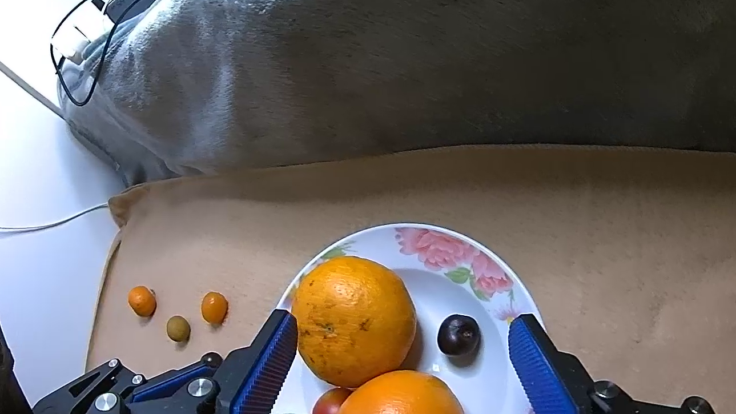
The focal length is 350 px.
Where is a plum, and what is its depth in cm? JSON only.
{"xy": [458, 334], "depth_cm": 18.2}
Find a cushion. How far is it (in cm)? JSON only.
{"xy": [655, 265], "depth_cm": 16.8}
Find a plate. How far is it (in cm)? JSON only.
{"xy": [504, 400], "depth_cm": 16.3}
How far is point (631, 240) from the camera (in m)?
0.179
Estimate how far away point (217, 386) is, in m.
0.072
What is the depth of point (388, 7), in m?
0.138
